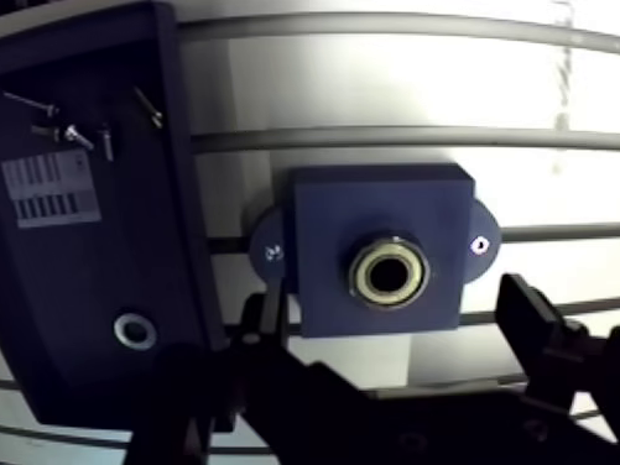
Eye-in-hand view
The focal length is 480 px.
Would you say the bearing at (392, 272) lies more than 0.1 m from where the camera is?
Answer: Yes
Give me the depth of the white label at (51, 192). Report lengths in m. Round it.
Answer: 0.20 m
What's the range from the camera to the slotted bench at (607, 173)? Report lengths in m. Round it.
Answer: 0.21 m
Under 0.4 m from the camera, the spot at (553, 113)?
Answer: Yes
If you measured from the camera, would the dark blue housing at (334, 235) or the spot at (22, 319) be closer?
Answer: The dark blue housing at (334, 235)
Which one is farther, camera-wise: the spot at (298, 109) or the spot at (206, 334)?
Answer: The spot at (206, 334)
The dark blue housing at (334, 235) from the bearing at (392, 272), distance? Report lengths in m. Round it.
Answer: 0.03 m
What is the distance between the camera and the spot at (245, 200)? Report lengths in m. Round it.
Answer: 0.21 m
